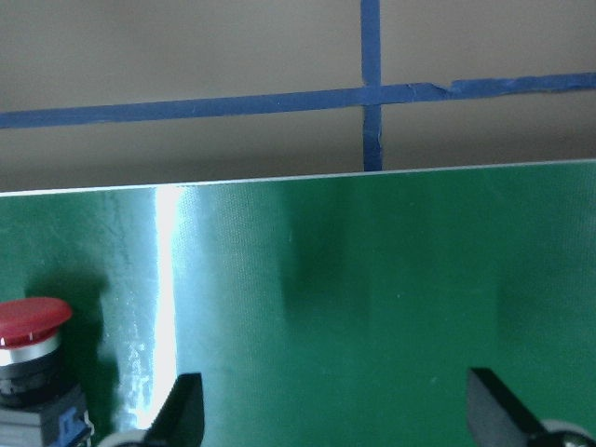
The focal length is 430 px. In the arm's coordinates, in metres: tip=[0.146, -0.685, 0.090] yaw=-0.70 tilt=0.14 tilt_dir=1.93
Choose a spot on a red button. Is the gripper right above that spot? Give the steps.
Red button: pixel (30, 320)
Going straight down, the gripper lands at: (334, 359)
Gap right in the picture ≈ -0.120 m
Gap up in the picture ≈ 0.020 m
Picture right, in the arm's axes = (cos(yaw), sin(yaw)) = (cos(-0.70), sin(-0.70)) = (0.765, -0.644)
Picture up, in the arm's axes = (-sin(yaw), cos(yaw)) = (0.644, 0.765)
Move = gap right · picture right + gap up · picture up = -0.120 · (0.765, -0.644) + 0.020 · (0.644, 0.765) = (-0.079, 0.093) m
New position = tip + move = (0.146, -0.685) + (-0.079, 0.093) = (0.067, -0.592) m
Distance to move = √((-0.079)² + 0.093²) = 0.122 m
Lined up (within 0.02 m)? 0.122 ≥ 0.02, so no
